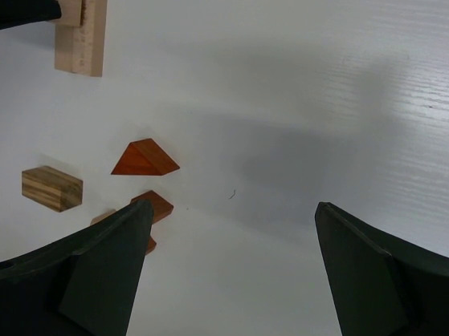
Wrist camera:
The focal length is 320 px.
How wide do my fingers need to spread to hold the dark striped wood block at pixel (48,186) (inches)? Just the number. 1.6
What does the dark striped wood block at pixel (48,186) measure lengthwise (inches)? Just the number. 2.7
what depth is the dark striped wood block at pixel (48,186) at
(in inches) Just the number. 12.9
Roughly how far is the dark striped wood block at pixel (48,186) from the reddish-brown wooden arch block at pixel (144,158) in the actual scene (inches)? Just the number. 5.3
